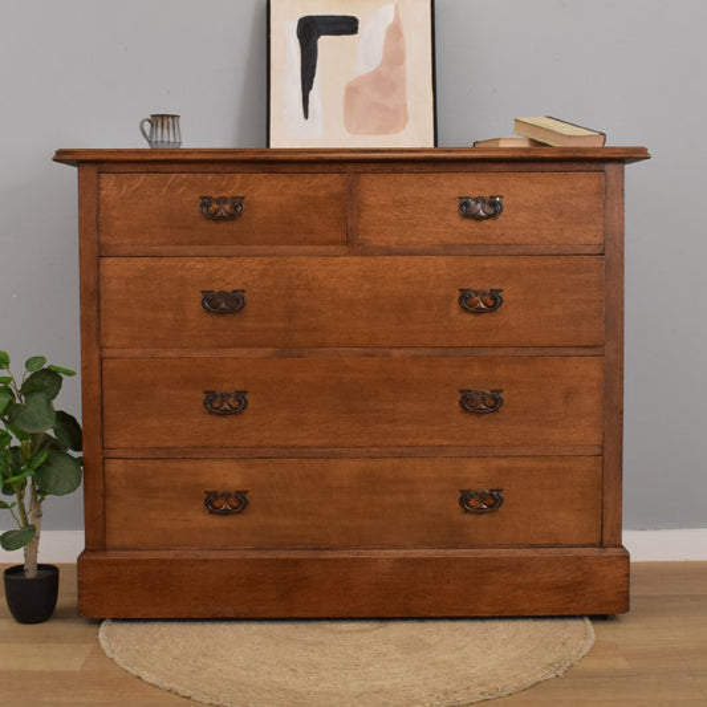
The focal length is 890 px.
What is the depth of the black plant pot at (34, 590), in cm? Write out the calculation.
Endpoints: (38, 564), (37, 624)
Real span: about 14.7 cm
Span in the image = sqrt((38 - 37)^2 + (624 - 564)^2) = 60 px
Distance from the camera = focal length * real span / span in the image = 890 * 14.7 / 60 = 218.1 cm
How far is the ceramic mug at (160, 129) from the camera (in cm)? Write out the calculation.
Endpoints: (139, 130), (181, 130)
Real span: about 10.7 cm
Span in the image = 181 - 139 = 42 px
Distance from the camera = focal length * real span / span in the image = 890 * 10.7 / 42 = 226.7 cm
